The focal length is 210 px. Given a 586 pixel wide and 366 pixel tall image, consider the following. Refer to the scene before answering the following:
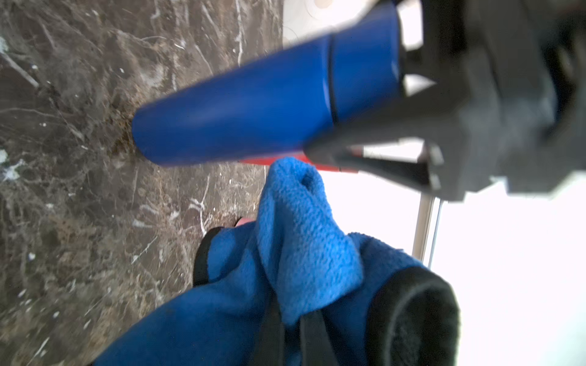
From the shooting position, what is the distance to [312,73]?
4.07 inches

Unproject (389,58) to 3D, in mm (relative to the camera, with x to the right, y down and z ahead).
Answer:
(43, -51, 91)

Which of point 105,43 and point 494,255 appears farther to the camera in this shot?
point 494,255

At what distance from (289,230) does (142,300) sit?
0.831ft

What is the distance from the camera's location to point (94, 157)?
177 millimetres

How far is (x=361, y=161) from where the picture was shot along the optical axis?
0.394 feet

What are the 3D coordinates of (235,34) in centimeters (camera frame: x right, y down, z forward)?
(-9.5, -23.0, 34.2)

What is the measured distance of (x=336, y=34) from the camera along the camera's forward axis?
10.4 centimetres

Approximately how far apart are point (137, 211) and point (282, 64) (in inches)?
8.31

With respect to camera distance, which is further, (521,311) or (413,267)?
(521,311)

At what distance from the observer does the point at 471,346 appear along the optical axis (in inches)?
21.90

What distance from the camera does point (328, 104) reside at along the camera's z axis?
105 millimetres

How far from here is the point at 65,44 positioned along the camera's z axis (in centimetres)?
15.3

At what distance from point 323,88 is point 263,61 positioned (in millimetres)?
43

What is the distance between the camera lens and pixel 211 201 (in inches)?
13.00

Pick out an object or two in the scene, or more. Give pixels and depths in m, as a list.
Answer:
- thermos (253, 104): 0.119 m
- blue cloth (300, 238): 0.076 m

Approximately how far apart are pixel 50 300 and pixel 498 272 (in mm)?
788

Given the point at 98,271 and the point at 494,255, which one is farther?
the point at 494,255
